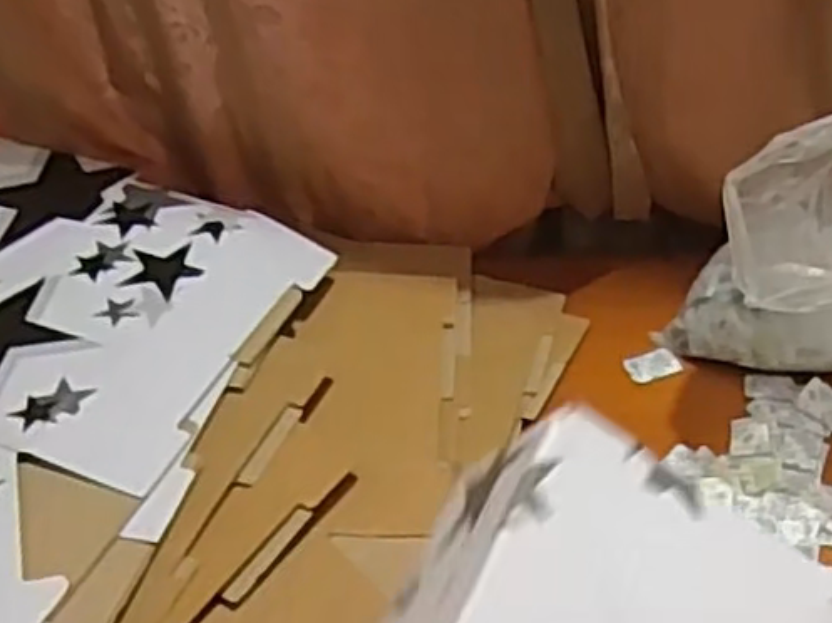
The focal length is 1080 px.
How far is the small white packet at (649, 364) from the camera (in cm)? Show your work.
Edges: (628, 375), (679, 358)
Real span ≈ 4.3 cm
Span in pixels = √((679 - 628)² + (375 - 358)²) = 54 px
Distance = focal length × real span / span in pixels = 1080 × 4.3 / 54 = 86.0 cm
